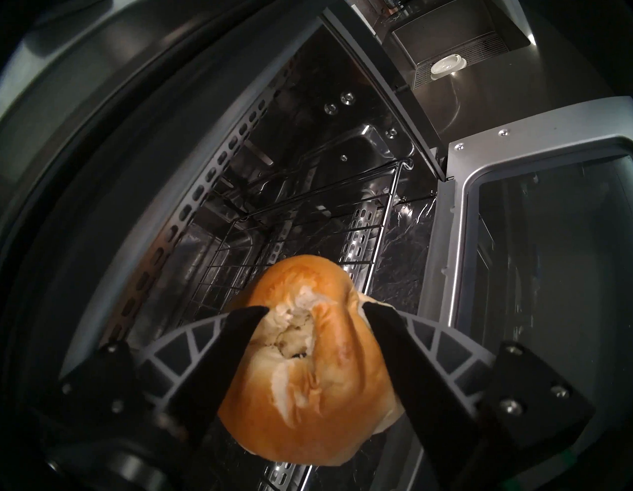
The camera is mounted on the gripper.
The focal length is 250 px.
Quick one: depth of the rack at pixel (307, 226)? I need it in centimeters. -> approx. 32.8 cm
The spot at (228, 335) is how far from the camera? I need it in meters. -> approx. 0.087 m
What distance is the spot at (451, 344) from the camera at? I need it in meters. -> approx. 0.077 m
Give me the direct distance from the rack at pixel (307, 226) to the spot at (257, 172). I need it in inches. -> approx. 3.7 in
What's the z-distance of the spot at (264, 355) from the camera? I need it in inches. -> approx. 3.8 in
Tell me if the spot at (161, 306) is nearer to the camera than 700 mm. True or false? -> true
